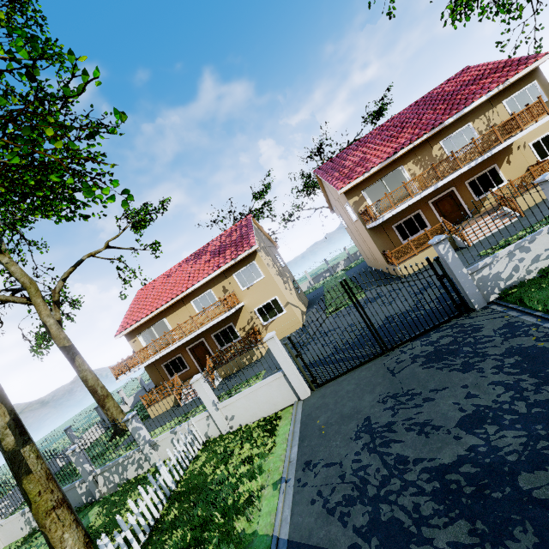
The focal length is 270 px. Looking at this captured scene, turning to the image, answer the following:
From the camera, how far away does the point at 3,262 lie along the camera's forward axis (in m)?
20.4

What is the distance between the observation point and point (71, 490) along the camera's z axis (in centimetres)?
1173

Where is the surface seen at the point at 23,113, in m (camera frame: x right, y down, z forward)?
(-5.02, -3.22, 5.49)

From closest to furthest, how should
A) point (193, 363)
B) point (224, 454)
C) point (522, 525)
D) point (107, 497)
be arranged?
point (522, 525) → point (224, 454) → point (107, 497) → point (193, 363)

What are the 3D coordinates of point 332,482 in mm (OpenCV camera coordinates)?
(1173, 4212, 5559)

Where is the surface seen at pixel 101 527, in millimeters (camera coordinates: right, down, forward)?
(-5387, 7900, 8555)

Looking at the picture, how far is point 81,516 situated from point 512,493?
14.3 meters

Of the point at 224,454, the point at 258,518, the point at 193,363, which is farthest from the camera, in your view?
the point at 193,363

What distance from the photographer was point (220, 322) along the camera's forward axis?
20.8 meters

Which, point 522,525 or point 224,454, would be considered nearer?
point 522,525

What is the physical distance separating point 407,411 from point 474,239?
12732mm

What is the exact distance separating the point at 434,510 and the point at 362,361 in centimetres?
548

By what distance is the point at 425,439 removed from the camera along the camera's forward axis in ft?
17.2

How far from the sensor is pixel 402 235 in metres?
18.2

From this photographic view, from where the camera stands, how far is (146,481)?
995 cm

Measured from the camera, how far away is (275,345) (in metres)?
9.54

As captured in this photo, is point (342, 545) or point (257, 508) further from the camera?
point (257, 508)

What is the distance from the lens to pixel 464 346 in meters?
7.17

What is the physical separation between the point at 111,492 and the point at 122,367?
10.1 m

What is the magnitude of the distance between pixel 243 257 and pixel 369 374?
13239 mm

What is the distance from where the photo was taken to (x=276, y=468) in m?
7.04

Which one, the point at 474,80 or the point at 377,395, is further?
the point at 474,80

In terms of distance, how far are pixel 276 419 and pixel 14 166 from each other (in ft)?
37.9
